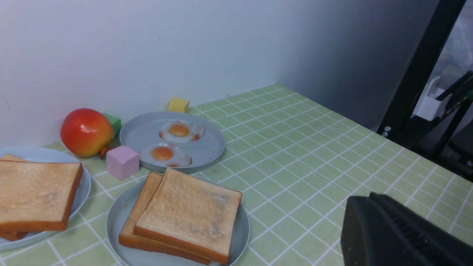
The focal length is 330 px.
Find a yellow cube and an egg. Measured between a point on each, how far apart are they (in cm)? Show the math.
Yellow cube: at (178, 103), depth ≈ 74.0 cm
Egg: at (179, 132), depth ≈ 69.3 cm
Gap in the image plane ≈ 6.5 cm
Depth gap = 74.0 - 69.3 = 4.7 cm
Total distance = √(gap in the image plane² + depth gap²) = √(6.5² + 4.7²) = 8.0 cm
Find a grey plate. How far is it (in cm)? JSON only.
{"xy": [140, 129], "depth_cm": 67.8}
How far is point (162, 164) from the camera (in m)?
0.598
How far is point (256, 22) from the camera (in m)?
0.823
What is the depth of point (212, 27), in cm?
72.7
